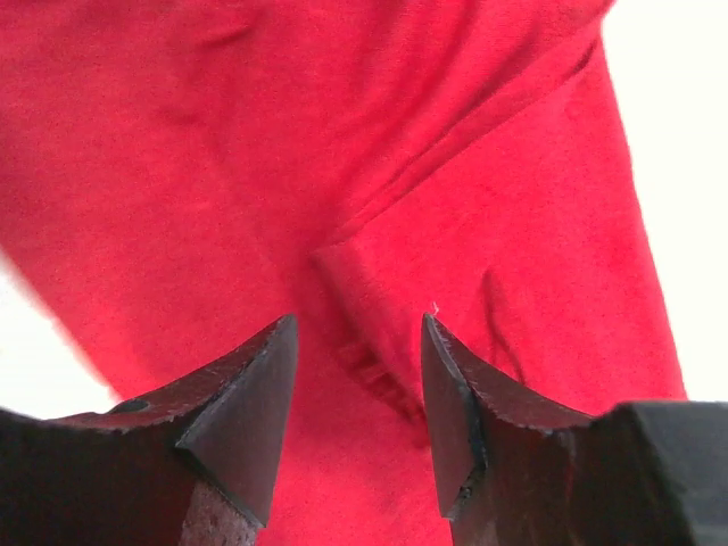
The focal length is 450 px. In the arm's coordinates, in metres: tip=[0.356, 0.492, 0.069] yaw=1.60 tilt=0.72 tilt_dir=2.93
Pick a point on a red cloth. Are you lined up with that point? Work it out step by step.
Red cloth: pixel (357, 165)
Going straight down, the gripper lands at: (341, 296)
Gap right in the picture ≈ 0.008 m
Gap up in the picture ≈ 0.055 m
Picture right, in the arm's axes = (cos(yaw), sin(yaw)) = (cos(1.60), sin(1.60)) = (-0.029, 1.000)
Picture up, in the arm's axes = (-sin(yaw), cos(yaw)) = (-1.000, -0.029)
Move = gap right * picture right + gap up * picture up = 0.008 * (-0.029, 1.000) + 0.055 * (-1.000, -0.029) = (-0.055, 0.006) m
Goal = tip + move = (0.356, 0.492) + (-0.055, 0.006) = (0.301, 0.498) m
Length of the move = sqrt((-0.055)^2 + 0.006^2) = 0.055 m
Lined up (within 0.02 m)? 0.055 >= 0.02, so no
